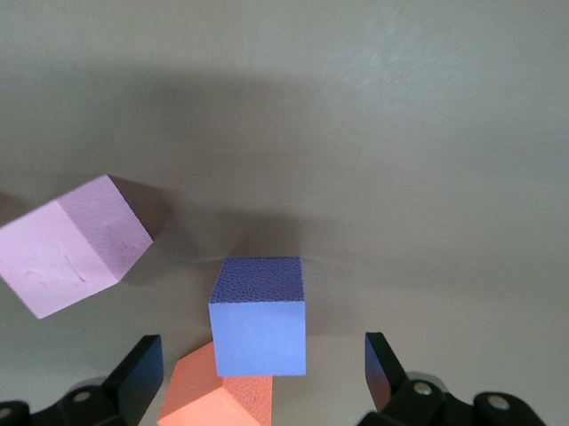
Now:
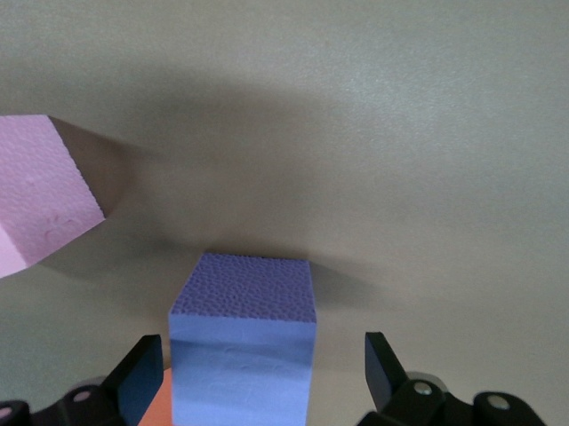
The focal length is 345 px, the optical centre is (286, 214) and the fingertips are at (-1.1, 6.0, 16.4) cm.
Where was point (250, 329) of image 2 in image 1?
[262, 309]
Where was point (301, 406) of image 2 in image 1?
[301, 357]
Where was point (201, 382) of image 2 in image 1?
[233, 346]
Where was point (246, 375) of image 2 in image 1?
[263, 340]
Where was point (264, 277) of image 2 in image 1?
[269, 272]
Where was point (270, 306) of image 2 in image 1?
[274, 293]
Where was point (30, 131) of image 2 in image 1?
[100, 190]
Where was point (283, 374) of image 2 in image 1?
[286, 337]
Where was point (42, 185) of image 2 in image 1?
[114, 226]
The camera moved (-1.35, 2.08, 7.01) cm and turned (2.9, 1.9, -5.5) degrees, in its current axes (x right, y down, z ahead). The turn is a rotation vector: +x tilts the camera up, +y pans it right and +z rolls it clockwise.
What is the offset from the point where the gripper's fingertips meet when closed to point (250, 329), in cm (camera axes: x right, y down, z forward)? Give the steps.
Match in image 1: (262, 309)
Lens distortion: small
Without the rotation = (262, 309) rotated by (-2.9, -1.9, 5.5) degrees = (240, 325)
Parallax in x = 240 - 250 = -10 px
Pixels from centre = 240 - 286 = -46 px
Depth = (focal length * move right - pixels from centre * move ahead) / parallax = (345 * (-1.35) - (-46) * 7.01) / (-10) = (-465.75 - (-322.46)) / (-10) = -143.29 / (-10) = 14.3 cm
Right of the camera = (x - centre x) * depth / focal length = (250 - 286) * 14.3 / 345 = -1.5 cm
Down from the camera = (y - centre y) * depth / focal length = (329 - 214) * 14.3 / 345 = 4.8 cm
From the fingertips = (right, down, depth) - fingertips = (-1.5, 4.8, 14.3) - (-1.1, 6.0, 16.4) = (-0.4, -1.2, -2.1) cm
Between the fingers? maybe
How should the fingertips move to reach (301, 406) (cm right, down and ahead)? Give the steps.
Match in image 1: (301, 357)
Lens distortion: small
Without the rotation = (301, 357) rotated by (-2.9, -1.9, 5.5) degrees = (275, 378)
Parallax in y = 378 - 406 = -28 px
Pixels from centre = 378 - 214 = 164 px
Depth = (focal length * move down - pixels from centre * move ahead) / parallax = (345 * 2.08 - 164 * 7.01) / (-28) = (717.6 - 1149.64) / (-28) = -432.04 / (-28) = 15.4 cm
Right of the camera = (x - centre x) * depth / focal length = (301 - 286) * 15.4 / 345 = 0.7 cm
Down from the camera = (y - centre y) * depth / focal length = (406 - 214) * 15.4 / 345 = 8.6 cm
From the fingertips = (right, down, depth) - fingertips = (0.7, 8.6, 15.4) - (-1.1, 6.0, 16.4) = (1.8, 2.6, -1.0) cm
Between the fingers? no
